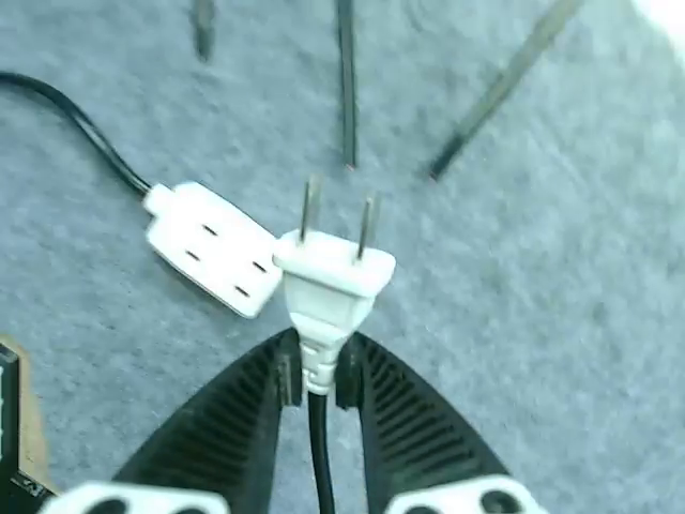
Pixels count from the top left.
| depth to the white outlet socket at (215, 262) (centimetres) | 18.2 |
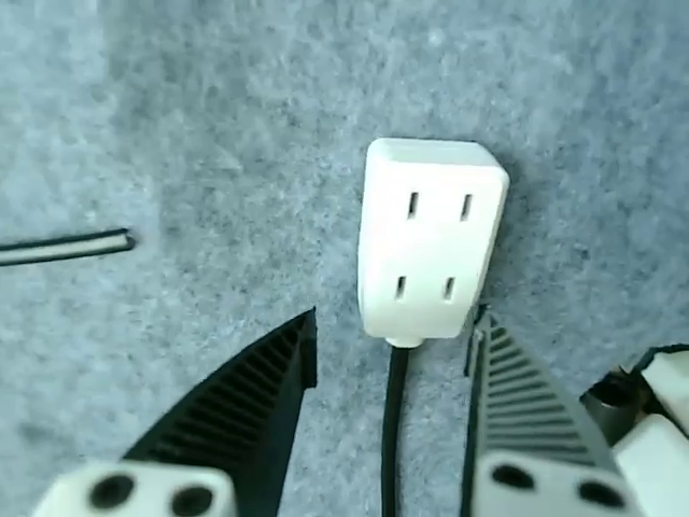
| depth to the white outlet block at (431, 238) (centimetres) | 11.2 |
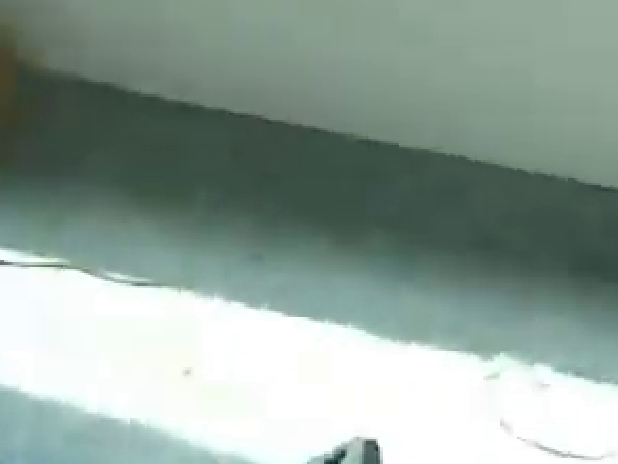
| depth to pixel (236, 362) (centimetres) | 47.7 |
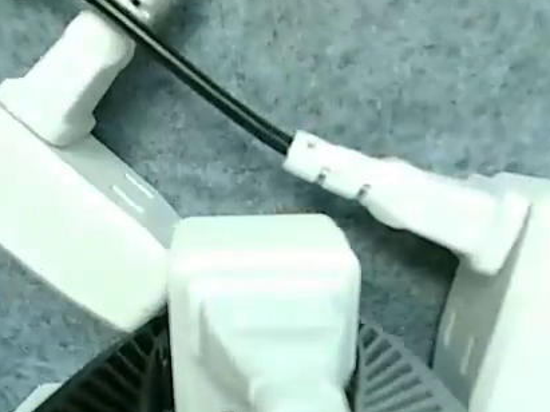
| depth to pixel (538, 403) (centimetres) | 9.8 |
